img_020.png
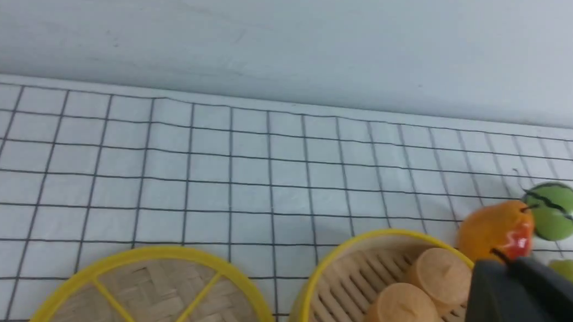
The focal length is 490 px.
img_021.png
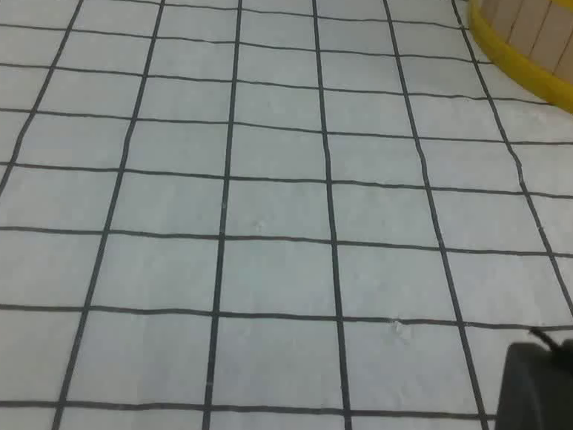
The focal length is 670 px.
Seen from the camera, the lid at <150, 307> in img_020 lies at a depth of 39.9 centimeters.
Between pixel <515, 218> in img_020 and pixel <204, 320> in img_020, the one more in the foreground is pixel <204, 320> in img_020.
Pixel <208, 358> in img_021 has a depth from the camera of 24.1 centimeters.
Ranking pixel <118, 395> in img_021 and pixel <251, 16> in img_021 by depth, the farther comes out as pixel <251, 16> in img_021.
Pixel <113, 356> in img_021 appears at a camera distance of 23.8 centimeters.
